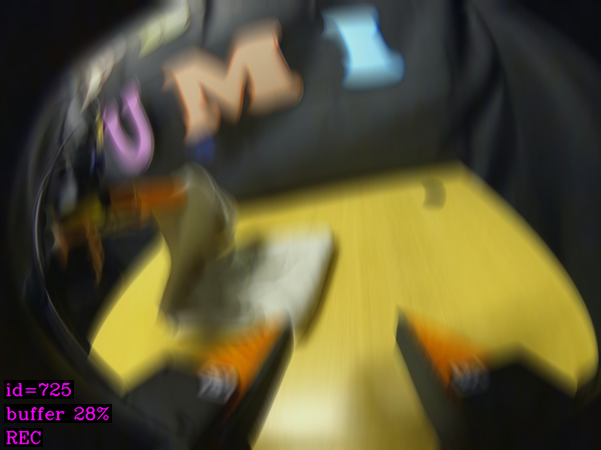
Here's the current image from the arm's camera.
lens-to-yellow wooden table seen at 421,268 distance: 11.6 in.
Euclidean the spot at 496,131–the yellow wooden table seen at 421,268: 21.6 in.
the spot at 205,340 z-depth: 12.1 in.
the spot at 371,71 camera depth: 16.8 in.
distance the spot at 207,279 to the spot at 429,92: 27.8 in.
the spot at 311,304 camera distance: 11.4 in.
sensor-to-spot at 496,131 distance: 15.5 in.
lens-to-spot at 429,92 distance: 15.9 in.
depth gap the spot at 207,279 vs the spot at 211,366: 11.4 in.
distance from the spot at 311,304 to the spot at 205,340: 8.1 in.
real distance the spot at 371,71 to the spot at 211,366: 26.4 in.
